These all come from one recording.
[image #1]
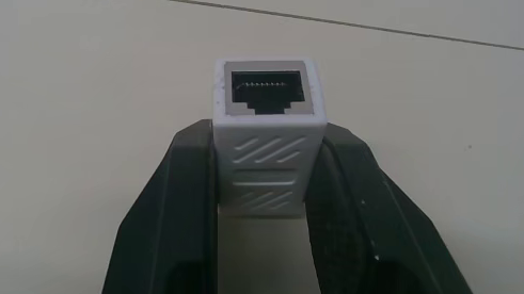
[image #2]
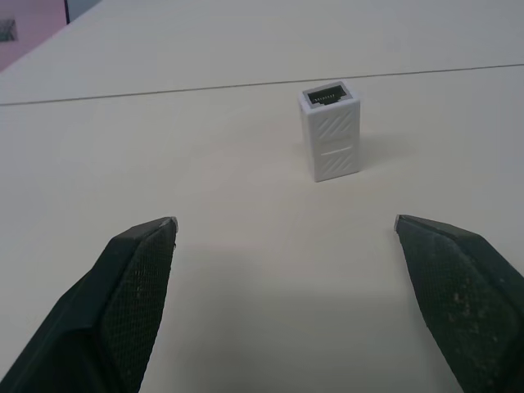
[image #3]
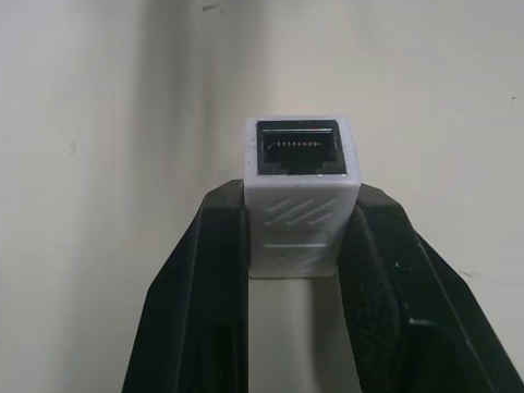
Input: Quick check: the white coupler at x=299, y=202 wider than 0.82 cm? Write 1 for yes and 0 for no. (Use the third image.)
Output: 1
